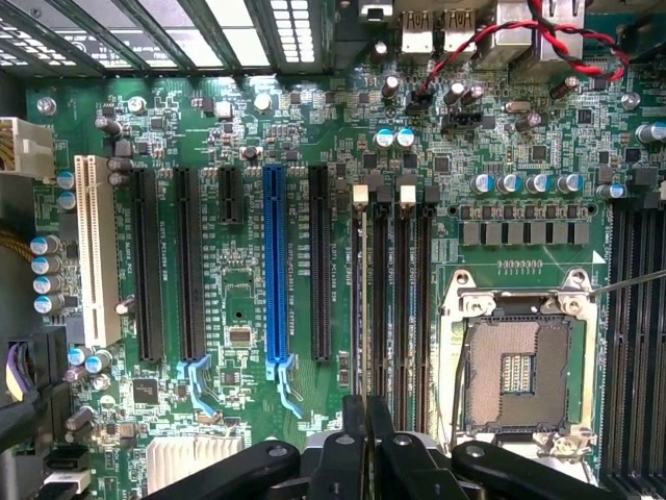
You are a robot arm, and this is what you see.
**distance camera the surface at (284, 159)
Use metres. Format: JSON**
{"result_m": 0.194}

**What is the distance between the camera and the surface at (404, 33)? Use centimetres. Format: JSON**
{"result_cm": 17.3}

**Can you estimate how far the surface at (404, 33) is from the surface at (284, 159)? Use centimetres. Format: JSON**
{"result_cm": 7.5}

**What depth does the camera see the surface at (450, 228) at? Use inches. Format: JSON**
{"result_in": 7.7}

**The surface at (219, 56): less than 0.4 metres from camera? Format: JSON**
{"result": true}

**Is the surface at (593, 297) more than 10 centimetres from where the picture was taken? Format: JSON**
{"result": true}

